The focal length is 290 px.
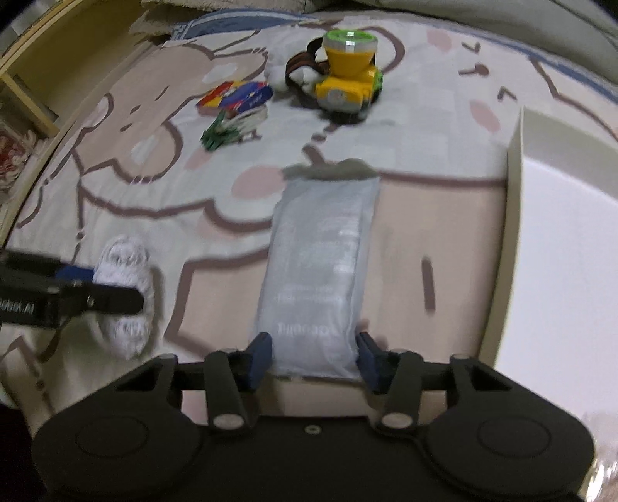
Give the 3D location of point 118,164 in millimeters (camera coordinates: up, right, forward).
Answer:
(140, -267, 305)

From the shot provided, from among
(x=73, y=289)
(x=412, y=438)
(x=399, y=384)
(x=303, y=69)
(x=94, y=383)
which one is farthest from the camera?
(x=303, y=69)

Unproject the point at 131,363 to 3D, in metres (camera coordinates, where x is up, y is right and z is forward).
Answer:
(-0.077, -0.148, 0.188)

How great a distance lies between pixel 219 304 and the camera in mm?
196

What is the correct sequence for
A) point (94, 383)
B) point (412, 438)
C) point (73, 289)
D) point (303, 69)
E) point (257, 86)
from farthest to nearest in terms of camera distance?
1. point (257, 86)
2. point (303, 69)
3. point (94, 383)
4. point (73, 289)
5. point (412, 438)

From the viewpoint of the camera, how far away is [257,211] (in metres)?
0.223

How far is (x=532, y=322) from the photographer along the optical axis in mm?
145

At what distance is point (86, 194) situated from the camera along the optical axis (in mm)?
290

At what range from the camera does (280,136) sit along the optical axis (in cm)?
26.0

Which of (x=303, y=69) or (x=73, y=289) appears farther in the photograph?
(x=303, y=69)

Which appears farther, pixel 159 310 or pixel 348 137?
pixel 348 137

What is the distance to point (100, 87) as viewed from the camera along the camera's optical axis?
0.450m

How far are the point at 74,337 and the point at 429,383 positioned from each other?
0.314 metres

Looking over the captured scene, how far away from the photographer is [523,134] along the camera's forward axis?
172mm

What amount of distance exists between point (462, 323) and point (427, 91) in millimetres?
236

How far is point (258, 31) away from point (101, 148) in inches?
12.79

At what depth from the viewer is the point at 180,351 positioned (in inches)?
7.29

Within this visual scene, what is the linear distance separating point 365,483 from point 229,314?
16.7 cm

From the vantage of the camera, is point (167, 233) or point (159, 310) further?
point (167, 233)

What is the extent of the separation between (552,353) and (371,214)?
0.498ft

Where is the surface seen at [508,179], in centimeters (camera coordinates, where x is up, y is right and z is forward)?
(6.9, 15.2, 18.1)

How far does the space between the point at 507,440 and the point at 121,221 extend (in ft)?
1.132

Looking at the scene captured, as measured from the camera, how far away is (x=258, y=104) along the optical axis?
29.3 centimetres
